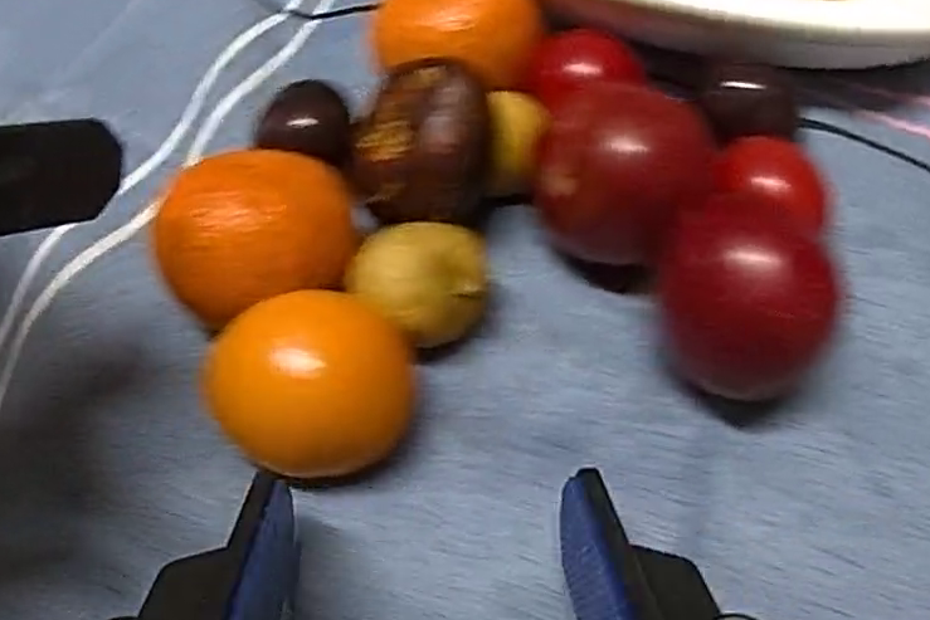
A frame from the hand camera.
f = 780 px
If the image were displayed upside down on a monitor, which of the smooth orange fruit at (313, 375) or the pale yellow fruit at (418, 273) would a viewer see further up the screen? the smooth orange fruit
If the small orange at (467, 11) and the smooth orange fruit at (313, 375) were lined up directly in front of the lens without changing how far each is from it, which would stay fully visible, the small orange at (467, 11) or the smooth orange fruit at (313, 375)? the smooth orange fruit
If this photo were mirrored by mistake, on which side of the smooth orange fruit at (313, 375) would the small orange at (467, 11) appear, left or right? left
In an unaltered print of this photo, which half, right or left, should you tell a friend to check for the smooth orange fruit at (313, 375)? left
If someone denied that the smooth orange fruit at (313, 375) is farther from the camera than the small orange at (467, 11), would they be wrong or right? right
